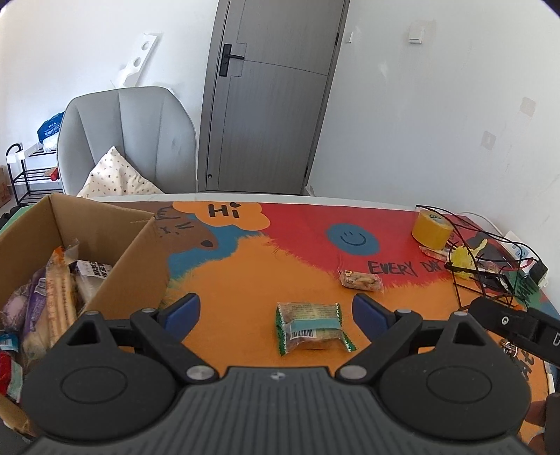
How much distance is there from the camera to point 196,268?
0.991 ft

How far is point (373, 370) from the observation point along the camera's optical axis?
60mm

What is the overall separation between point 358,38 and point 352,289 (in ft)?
5.32

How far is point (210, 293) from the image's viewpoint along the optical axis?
276mm

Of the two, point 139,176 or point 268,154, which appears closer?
point 139,176

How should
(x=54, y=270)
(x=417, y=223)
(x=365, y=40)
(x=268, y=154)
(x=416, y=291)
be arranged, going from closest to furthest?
(x=54, y=270) < (x=416, y=291) < (x=417, y=223) < (x=365, y=40) < (x=268, y=154)

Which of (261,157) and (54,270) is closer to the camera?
(54,270)

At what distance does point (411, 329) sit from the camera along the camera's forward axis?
8.0cm

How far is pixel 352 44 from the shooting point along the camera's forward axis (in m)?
1.29

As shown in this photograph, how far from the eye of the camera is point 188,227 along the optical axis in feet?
1.20

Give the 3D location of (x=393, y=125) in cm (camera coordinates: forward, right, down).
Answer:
(104.9, 54.1, -50.4)

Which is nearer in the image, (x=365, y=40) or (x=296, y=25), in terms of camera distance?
(x=365, y=40)

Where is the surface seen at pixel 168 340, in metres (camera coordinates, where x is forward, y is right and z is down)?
(0.073, -0.035, 0.034)

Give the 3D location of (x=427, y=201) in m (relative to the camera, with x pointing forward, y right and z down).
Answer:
(0.891, 0.583, -0.129)

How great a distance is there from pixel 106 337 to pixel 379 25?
5.344 feet

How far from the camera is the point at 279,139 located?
5.930 ft

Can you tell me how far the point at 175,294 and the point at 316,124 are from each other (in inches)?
71.12

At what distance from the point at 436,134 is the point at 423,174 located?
0.17 m

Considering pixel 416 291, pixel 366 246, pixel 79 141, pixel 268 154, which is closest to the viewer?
pixel 416 291

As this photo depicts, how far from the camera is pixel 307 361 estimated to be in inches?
8.97

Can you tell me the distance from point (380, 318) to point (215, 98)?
5.750 ft

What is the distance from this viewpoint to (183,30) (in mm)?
1185

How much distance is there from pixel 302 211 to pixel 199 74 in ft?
4.82
